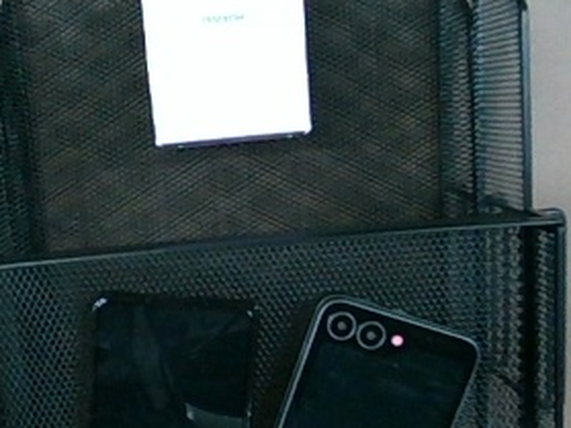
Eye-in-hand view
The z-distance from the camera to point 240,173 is 46.1cm.
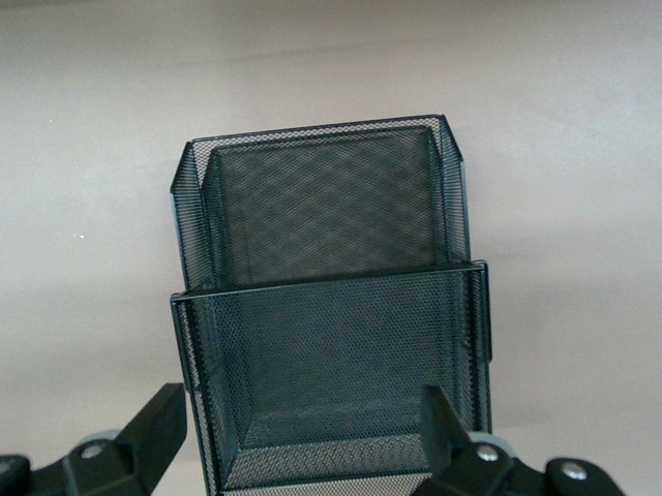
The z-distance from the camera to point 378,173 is 44.7cm.
